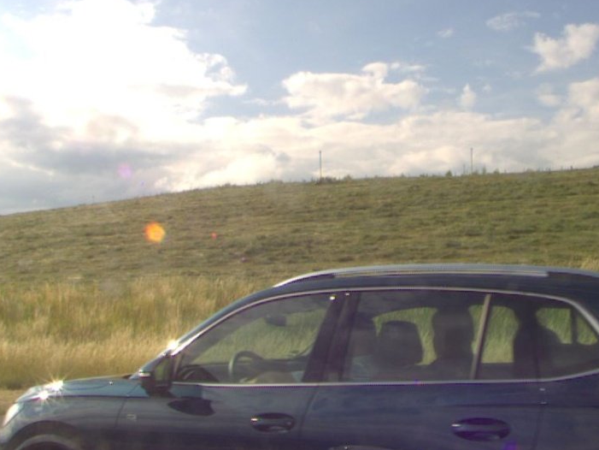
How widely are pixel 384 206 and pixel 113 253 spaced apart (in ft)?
66.1

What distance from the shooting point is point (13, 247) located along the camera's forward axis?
215ft

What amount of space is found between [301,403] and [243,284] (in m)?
30.1

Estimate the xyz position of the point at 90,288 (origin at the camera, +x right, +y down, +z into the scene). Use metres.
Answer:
(-10.26, 3.01, 41.04)

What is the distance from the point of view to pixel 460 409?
321 centimetres

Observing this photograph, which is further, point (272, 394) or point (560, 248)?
point (560, 248)

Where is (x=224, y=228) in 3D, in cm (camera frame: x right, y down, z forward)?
(-569, 31, 6391)

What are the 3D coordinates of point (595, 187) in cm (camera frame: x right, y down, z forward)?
(2109, -248, 6002)

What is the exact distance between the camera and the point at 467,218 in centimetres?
5208

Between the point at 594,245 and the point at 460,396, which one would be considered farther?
the point at 594,245

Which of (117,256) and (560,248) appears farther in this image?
(117,256)

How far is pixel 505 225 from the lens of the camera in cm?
4534

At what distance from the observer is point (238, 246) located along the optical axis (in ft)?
167

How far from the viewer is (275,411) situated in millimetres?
3606

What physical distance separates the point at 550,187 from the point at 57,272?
36.7m

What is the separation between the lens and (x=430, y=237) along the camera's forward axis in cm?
4514

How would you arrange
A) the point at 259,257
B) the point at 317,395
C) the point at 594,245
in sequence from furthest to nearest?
1. the point at 259,257
2. the point at 594,245
3. the point at 317,395

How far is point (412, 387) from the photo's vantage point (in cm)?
363

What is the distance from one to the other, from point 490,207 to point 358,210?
41.6ft

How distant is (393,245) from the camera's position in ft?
144

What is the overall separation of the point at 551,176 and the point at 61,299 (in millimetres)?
52966

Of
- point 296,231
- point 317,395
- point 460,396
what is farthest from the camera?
point 296,231

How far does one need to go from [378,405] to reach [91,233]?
70.1 meters
